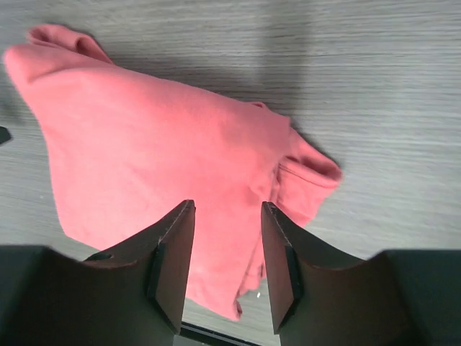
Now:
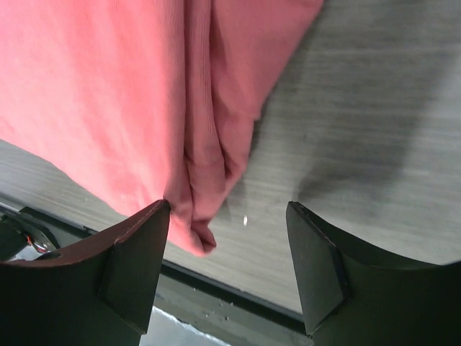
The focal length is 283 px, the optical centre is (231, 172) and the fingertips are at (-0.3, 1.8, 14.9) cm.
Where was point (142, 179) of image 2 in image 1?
[202, 276]
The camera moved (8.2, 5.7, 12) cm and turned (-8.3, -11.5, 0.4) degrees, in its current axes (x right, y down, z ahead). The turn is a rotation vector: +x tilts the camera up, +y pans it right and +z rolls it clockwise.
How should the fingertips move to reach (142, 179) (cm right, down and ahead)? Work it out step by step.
Same point in image 1: (202, 276)
Lens distortion: small
Corrected for the turn = (202, 276) rotated by (8.3, 11.5, -0.4) degrees = (260, 231)
Shift in x = 260 - 142 = 118 px
Pixels from centre = 260 - 231 = 29 px
Depth = (focal length · move right - pixels from centre · move ahead) / shift = (283 · 8.2 - 29 · 12) / 118 = (2320.6 - 348) / 118 = 1972.6 / 118 = 16.7 cm
Right of the camera = (x - centre x) · depth / focal length = (142 - 231) · 16.7 / 283 = -5.3 cm
Down from the camera = (y - centre y) · depth / focal length = (179 - 172) · 16.7 / 283 = 0.4 cm
From the fingertips = (right, down, depth) - fingertips = (-5.3, 0.4, 16.7) - (-0.3, 1.8, 14.9) = (-5.0, -1.4, 1.8) cm
Between the fingers? no
